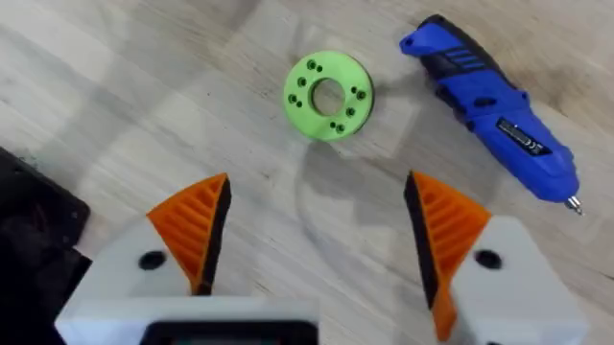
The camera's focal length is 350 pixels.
**Question:** Planning a pinch grasp: is the blue screwdriver narrower than the 3.1 inches finger gap?
**Answer:** Yes

**Question:** How far away does the blue screwdriver sit from the point where this was shot?
**Answer:** Around 12.0 inches.

**Question:** wondering how long the blue screwdriver is
**Answer:** It measures roughly 8.0 inches.

